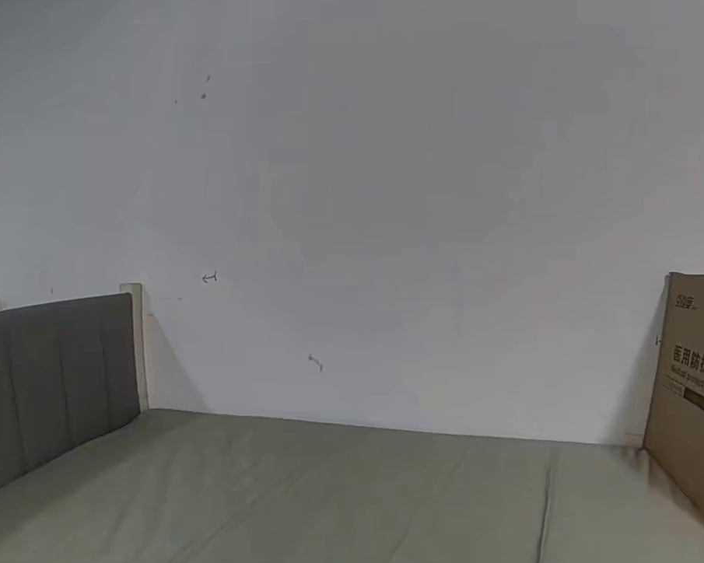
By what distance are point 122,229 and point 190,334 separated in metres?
0.43

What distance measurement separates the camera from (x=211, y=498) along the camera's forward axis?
0.73 m

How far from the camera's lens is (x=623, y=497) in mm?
676

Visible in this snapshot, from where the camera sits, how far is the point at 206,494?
0.75 metres

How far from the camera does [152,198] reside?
1.33 meters

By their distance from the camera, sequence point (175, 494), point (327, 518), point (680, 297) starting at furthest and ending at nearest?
point (680, 297)
point (175, 494)
point (327, 518)

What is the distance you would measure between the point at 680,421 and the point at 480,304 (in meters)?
0.58

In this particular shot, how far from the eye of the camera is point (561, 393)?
1.03 m

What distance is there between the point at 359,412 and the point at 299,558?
0.62 metres

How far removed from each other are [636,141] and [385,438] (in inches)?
40.29

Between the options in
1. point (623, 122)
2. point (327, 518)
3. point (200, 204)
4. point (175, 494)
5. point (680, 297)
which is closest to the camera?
point (327, 518)

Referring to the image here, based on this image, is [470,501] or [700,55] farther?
[700,55]

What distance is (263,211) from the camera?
48.64 inches

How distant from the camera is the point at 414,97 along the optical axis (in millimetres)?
1134

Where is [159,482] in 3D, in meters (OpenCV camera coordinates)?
(-0.410, 0.366, 0.794)

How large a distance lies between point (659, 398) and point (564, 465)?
34.2cm

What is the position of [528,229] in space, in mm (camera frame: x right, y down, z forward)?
(434, -144, 1060)

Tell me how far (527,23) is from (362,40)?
44.6cm

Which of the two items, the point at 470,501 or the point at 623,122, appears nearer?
the point at 470,501

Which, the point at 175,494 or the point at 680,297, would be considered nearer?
the point at 175,494

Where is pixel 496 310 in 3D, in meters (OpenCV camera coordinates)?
(0.364, 0.068, 1.080)

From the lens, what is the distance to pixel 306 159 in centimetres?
120.6

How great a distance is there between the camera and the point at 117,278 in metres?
1.36
